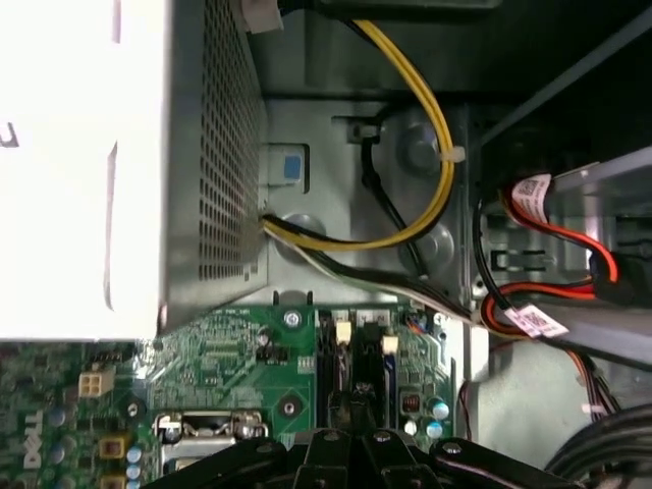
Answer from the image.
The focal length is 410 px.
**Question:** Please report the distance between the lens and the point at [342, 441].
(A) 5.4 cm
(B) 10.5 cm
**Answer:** B

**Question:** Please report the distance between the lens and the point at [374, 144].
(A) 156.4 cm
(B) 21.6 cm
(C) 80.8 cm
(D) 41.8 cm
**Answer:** B

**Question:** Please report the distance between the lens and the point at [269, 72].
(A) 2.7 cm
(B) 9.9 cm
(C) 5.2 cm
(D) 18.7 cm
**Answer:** D

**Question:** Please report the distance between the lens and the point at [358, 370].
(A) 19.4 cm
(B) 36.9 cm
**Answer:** A

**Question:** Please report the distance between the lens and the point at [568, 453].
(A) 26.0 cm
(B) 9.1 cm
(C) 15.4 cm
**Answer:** C

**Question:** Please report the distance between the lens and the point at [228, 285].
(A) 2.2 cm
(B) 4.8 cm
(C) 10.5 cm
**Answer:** C

